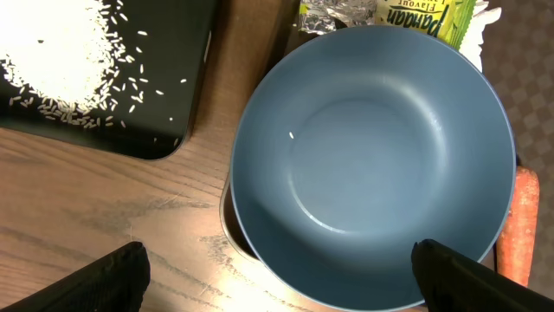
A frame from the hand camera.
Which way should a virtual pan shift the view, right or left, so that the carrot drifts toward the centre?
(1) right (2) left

(1)

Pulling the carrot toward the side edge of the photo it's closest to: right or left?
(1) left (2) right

(2)

